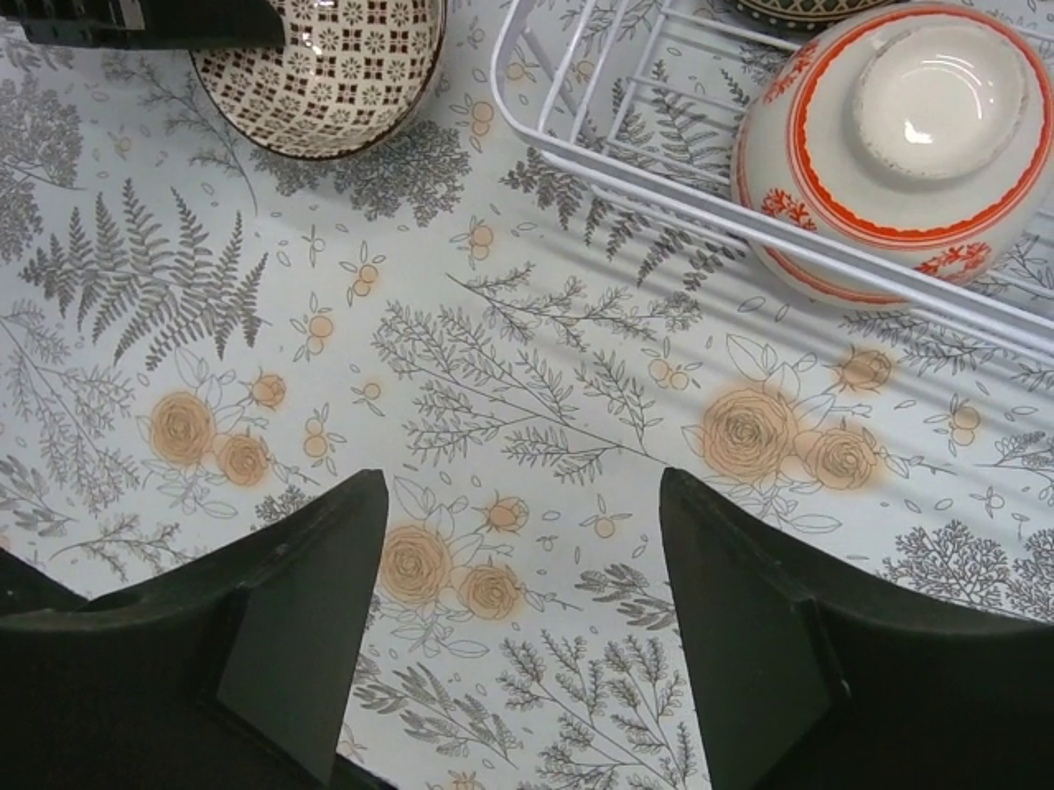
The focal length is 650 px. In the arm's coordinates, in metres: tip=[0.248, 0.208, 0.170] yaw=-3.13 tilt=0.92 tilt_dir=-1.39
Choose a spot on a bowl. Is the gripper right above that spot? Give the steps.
Bowl: at (898, 139)
Going straight down, the gripper lands at: (597, 452)
Offset right in the image ≈ 0.104 m
Offset up in the image ≈ 0.103 m
Image right, in the arm's axes = (cos(yaw), sin(yaw)) = (cos(-3.13), sin(-3.13)) = (-1.000, -0.012)
Image up, in the arm's axes = (-sin(yaw), cos(yaw)) = (0.012, -1.000)
Move = offset right × image right + offset up × image up = 0.104 × (-1.000, -0.012) + 0.103 × (0.012, -1.000) = (-0.103, -0.104) m
New position = tip + move = (0.248, 0.208) + (-0.103, -0.104) = (0.145, 0.104) m
Distance to move = √((-0.103)² + (-0.104)²) = 0.146 m
Lined up (within 0.02 m)? 0.146 ≥ 0.02, so no
